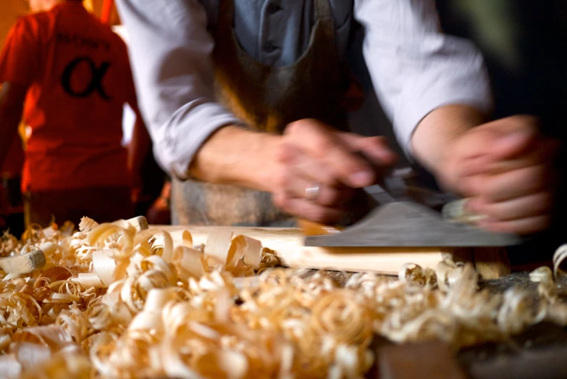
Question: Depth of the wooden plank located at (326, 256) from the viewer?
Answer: 80.6 centimeters

